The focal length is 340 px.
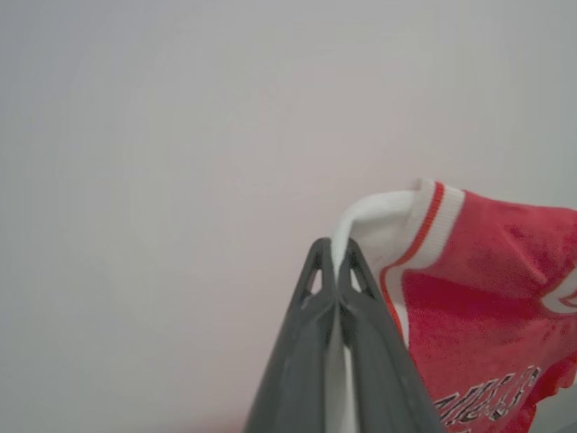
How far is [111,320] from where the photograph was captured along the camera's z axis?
0.910ft

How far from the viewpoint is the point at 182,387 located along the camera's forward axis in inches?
12.32

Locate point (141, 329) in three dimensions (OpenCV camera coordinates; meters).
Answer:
(-0.113, 0.087, 0.286)

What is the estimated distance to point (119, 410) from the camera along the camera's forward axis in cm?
30.1

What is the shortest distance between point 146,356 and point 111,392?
38 millimetres

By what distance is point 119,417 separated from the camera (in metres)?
0.302

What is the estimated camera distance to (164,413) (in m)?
0.315

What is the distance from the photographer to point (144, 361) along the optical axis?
11.62 inches

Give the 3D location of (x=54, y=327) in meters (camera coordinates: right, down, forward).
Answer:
(-0.166, 0.079, 0.266)

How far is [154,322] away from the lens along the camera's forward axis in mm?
288

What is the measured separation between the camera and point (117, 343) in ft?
0.931
